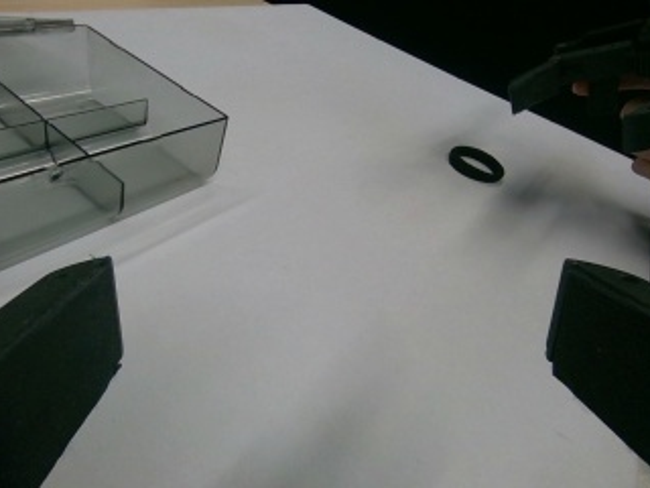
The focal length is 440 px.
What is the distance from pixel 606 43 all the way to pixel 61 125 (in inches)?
14.48

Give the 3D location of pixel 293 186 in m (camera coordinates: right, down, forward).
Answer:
(-0.020, -0.037, 0.278)

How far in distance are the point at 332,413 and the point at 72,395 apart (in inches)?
4.65

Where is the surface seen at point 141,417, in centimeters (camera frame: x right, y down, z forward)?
(-6.3, 6.0, 14.7)

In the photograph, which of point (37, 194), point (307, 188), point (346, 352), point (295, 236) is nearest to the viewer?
point (37, 194)

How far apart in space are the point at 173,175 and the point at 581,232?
303mm

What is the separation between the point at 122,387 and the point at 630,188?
0.491m

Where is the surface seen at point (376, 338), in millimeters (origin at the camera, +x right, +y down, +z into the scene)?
(24, 44, 206)

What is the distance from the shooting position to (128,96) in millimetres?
260

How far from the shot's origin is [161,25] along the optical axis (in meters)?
0.413

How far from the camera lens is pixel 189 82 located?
343 millimetres

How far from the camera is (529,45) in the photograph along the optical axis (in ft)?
2.136

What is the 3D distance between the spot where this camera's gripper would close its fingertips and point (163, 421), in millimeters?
86

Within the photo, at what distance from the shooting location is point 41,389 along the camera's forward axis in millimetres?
62

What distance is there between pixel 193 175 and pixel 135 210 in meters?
0.037

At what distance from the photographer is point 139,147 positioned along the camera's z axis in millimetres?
186

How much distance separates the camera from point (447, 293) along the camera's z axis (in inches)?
9.71

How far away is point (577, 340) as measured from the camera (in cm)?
7.5

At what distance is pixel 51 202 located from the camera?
16.7 centimetres

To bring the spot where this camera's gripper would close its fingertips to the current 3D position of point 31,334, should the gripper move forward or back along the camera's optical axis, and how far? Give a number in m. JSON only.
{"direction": "back", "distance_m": 0.054}

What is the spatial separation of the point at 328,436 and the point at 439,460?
0.147 feet

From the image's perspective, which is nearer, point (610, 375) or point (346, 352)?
point (610, 375)

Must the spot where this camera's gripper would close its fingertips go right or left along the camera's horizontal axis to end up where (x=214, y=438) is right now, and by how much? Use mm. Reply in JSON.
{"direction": "left", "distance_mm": 40}

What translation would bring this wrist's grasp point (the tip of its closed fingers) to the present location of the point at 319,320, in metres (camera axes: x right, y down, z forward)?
(-0.004, 0.028, 0.090)

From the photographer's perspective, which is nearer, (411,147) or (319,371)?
(319,371)

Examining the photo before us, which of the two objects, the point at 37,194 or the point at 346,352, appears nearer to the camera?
the point at 37,194

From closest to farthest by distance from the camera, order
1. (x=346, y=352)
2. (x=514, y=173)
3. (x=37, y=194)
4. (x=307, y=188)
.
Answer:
(x=37, y=194)
(x=346, y=352)
(x=307, y=188)
(x=514, y=173)
